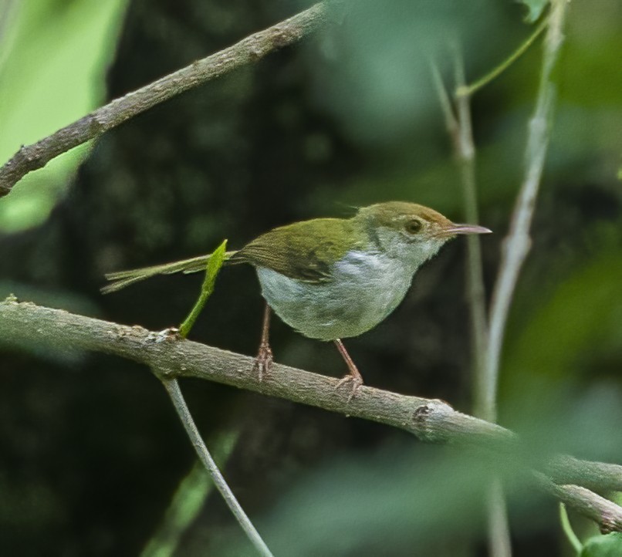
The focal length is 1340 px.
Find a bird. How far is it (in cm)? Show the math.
Location: (330, 272)
Edge pixels: (102, 291), (488, 232)
Span in pixels = √((488 − 102)² + (291 − 232)²) = 390 px
Physical span ≈ 12.2 cm
Depth = focal length × physical span ÷ span in pixels = 1340 × 12.2 ÷ 390 = 41.9 cm
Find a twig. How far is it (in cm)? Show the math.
Location: (211, 464)
Edge pixels: (159, 370), (264, 555)
Span in pixels = √((264 − 159)² + (555 − 370)²) = 213 px
Physical span ≈ 5.6 cm
Depth = focal length × physical span ÷ span in pixels = 1340 × 5.6 ÷ 213 = 35.2 cm
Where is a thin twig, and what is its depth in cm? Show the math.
Location: (473, 242)
Edge pixels: (458, 51), (485, 418)
Span in pixels = √((485 − 458)² + (418 − 51)²) = 368 px
Physical span ≈ 10.8 cm
Depth = focal length × physical span ÷ span in pixels = 1340 × 10.8 ÷ 368 = 39.3 cm
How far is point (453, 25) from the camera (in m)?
0.35
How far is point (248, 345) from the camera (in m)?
0.48
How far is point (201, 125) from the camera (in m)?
0.47
